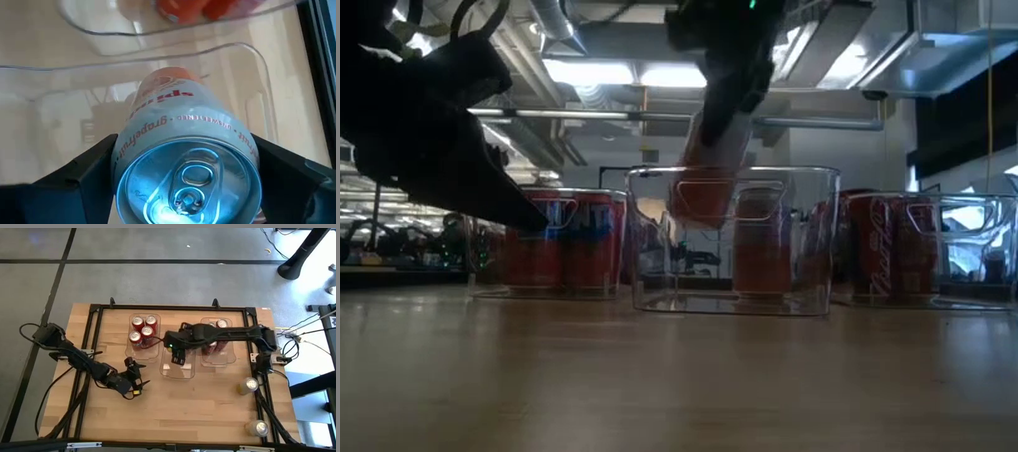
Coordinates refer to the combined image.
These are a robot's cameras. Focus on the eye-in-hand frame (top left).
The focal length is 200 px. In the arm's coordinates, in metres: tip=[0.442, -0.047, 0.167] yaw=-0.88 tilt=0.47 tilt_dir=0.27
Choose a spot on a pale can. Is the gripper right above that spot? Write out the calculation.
Pale can: pixel (187, 180)
Going straight down, the gripper lands at: (183, 146)
Error right in the image ≈ -0.007 m
Error up in the image ≈ -0.010 m
Image right, in the arm's axes = (cos(yaw), sin(yaw)) = (cos(-0.88), sin(-0.88)) = (0.637, -0.771)
Image up, in the arm's axes = (-sin(yaw), cos(yaw)) = (0.771, 0.637)
Move = error right * image right + error up * image up = -0.007 * (0.637, -0.771) + (-0.010) * (0.771, 0.637) = (-0.012, -0.001) m
Goal = tip + move = (0.442, -0.047) + (-0.012, -0.001) = (0.430, -0.048) m
Distance to move = sqrt((-0.012)^2 + (-0.001)^2) = 0.012 m
Lined up (within 0.02 m)? 0.012 < 0.02, so yes
